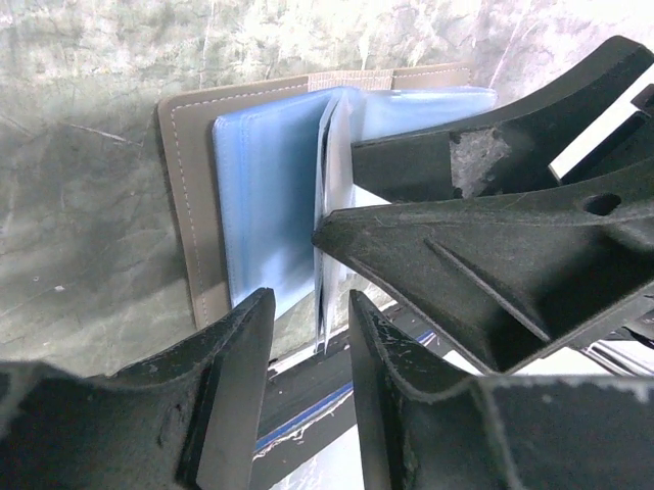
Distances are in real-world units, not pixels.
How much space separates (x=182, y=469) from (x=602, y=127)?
0.623ft

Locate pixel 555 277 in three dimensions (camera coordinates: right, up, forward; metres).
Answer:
(0.072, -0.009, 0.125)

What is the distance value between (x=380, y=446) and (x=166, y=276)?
0.105 m

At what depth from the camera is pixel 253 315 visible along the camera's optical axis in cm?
11.9

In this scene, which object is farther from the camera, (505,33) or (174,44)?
(505,33)

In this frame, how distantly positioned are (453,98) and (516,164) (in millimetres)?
39

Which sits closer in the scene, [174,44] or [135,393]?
[135,393]

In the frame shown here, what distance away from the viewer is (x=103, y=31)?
104 millimetres

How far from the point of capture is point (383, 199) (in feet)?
0.614

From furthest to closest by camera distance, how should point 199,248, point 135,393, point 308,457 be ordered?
point 308,457, point 199,248, point 135,393

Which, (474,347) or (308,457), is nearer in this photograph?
(474,347)

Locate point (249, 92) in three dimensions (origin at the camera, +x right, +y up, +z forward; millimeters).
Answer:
(-27, 54, 140)

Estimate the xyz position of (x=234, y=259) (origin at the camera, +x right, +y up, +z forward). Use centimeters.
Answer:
(-3.8, -0.5, 16.7)

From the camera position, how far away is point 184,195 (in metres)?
0.141

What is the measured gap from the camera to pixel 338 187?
0.151m

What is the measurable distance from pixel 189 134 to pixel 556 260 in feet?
0.405

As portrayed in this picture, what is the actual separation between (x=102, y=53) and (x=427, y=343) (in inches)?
12.59

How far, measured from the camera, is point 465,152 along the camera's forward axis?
0.168 m

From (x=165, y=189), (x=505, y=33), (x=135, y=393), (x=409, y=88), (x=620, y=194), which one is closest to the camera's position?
(x=135, y=393)

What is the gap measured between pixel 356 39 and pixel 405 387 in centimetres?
14.2

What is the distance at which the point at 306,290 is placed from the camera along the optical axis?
0.208m

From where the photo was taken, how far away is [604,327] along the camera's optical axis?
0.420 ft

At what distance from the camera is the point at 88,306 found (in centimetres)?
13.5
